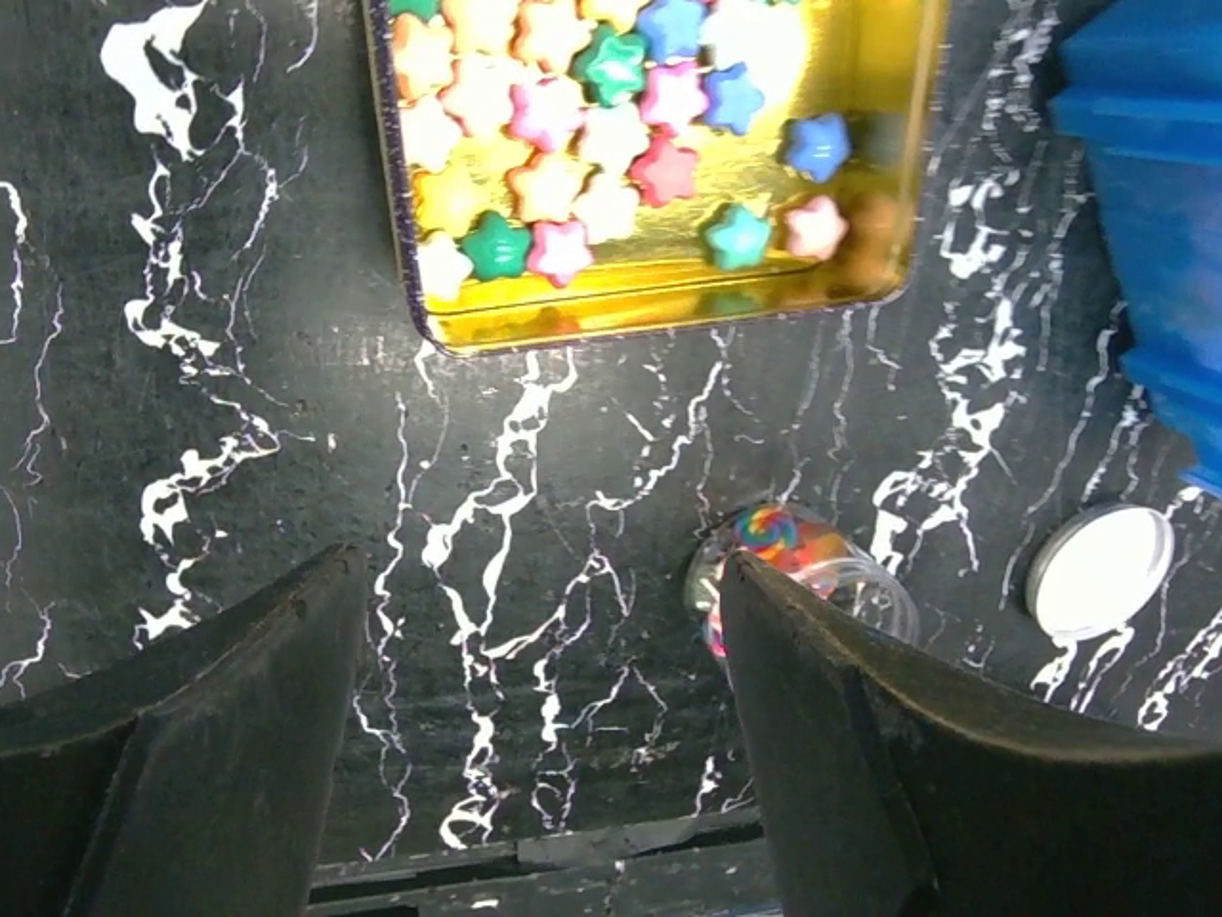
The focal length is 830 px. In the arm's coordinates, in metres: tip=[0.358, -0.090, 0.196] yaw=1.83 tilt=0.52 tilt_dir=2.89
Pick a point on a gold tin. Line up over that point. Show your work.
Gold tin: pixel (655, 316)
Spot straight below the gripper: (430, 347)
Error right in the image ≈ 0.083 m
Error up in the image ≈ 0.003 m
Image right, in the arm's axes = (cos(yaw), sin(yaw)) = (cos(1.83), sin(1.83)) = (-0.256, 0.967)
Image up, in the arm's axes = (-sin(yaw), cos(yaw)) = (-0.967, -0.256)
Move = error right * image right + error up * image up = 0.083 * (-0.256, 0.967) + 0.003 * (-0.967, -0.256) = (-0.024, 0.079) m
Target = tip + move = (0.358, -0.090) + (-0.024, 0.079) = (0.334, -0.011) m
Length of the move = sqrt((-0.024)^2 + 0.079^2) = 0.083 m
Lined up before moving (within 0.02 m)? 0.083 >= 0.02, so no
